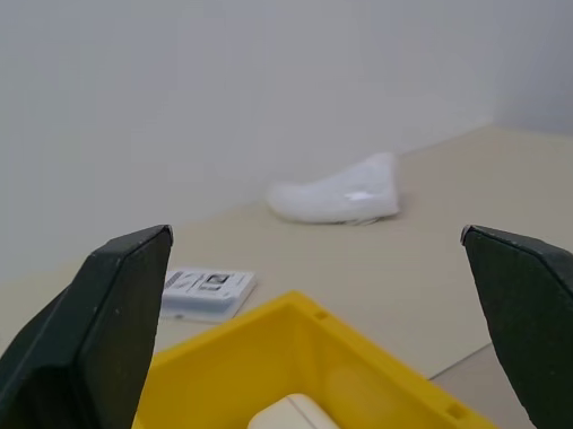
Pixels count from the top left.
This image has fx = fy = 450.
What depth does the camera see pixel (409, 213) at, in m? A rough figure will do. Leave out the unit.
0.52
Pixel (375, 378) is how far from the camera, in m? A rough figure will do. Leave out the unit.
0.20
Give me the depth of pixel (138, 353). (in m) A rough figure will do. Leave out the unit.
0.08
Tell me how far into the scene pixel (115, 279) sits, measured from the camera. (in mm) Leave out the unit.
69
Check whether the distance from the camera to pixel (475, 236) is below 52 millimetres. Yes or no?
No.
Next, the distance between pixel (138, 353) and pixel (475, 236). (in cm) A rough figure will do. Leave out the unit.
7
